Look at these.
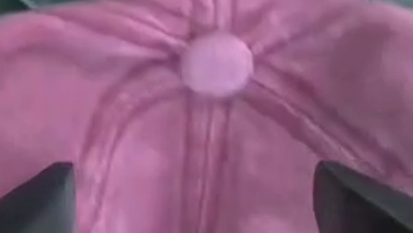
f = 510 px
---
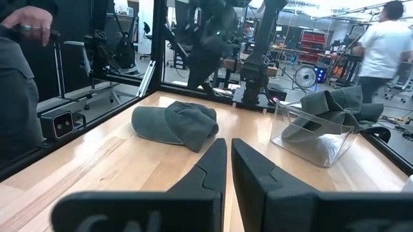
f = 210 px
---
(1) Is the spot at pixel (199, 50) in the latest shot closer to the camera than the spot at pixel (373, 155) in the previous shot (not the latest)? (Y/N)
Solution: N.
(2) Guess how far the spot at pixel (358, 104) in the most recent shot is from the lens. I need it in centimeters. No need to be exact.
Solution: Approx. 47 cm.
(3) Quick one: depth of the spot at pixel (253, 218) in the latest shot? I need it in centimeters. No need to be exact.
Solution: Approx. 7 cm.
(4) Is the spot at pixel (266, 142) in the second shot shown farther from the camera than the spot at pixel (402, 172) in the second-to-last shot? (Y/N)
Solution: Y.
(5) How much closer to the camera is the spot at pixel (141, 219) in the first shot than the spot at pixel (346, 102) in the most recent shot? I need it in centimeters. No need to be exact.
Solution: 36 cm.
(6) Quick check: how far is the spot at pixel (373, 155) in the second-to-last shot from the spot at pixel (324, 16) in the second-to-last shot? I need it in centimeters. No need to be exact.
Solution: Approx. 3 cm.
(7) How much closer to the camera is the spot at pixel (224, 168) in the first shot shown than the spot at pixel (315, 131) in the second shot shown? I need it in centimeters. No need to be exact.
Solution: 35 cm.
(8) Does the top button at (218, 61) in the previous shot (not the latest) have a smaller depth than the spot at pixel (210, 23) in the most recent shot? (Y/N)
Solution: Y.
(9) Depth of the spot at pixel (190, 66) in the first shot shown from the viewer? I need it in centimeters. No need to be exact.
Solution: Approx. 12 cm.
